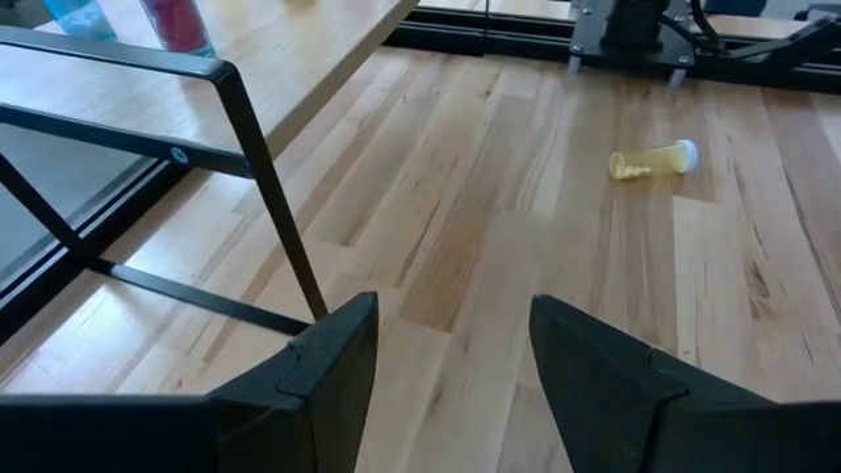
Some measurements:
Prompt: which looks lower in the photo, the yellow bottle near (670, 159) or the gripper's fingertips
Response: The gripper's fingertips are lower in the photo.

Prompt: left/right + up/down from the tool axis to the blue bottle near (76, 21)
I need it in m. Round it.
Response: Translate 0.19 metres left and 0.09 metres up.

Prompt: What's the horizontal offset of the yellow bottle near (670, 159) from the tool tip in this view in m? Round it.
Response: That's 0.19 metres right.

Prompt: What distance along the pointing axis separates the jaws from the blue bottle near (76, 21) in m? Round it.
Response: I'd say 0.14 metres.

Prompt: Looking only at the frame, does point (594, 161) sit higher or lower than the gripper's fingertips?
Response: Point (594, 161) is higher in the frame.

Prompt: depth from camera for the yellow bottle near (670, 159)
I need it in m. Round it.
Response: Roughly 0.34 metres.

